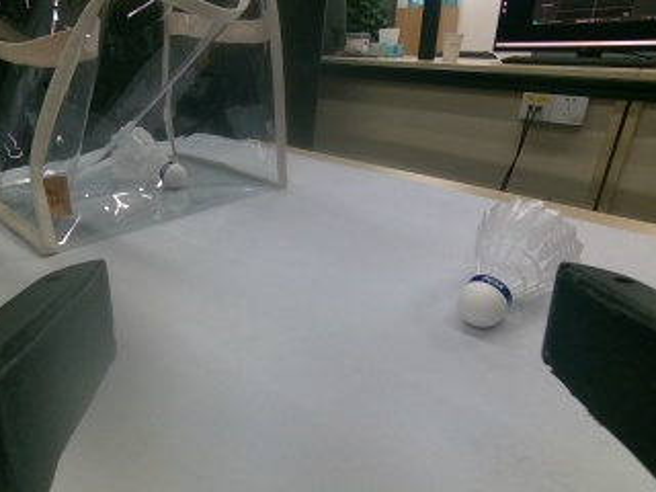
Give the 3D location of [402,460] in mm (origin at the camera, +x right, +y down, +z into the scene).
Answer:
(28, 83, 175)

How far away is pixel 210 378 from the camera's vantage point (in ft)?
0.685

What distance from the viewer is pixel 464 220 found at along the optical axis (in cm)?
40.9

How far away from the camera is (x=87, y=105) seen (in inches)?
12.21

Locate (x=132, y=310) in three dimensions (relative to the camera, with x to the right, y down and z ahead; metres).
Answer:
(-0.117, 0.038, 0.255)

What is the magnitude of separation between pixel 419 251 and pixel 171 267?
18.5cm

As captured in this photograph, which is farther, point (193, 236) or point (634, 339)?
point (193, 236)

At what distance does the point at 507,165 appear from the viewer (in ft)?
4.328

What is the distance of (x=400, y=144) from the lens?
149.9 cm

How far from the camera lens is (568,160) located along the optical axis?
1.221m

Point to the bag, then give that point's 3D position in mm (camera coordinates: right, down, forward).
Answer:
(60, 206), at (-206, -31, 324)

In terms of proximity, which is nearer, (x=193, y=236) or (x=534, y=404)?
(x=534, y=404)

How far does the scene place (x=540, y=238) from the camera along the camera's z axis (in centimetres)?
26.9

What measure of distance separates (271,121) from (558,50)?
1269 mm

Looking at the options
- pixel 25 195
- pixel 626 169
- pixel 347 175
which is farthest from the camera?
pixel 626 169

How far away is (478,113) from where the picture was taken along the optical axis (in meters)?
1.328

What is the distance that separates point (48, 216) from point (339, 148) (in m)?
1.407
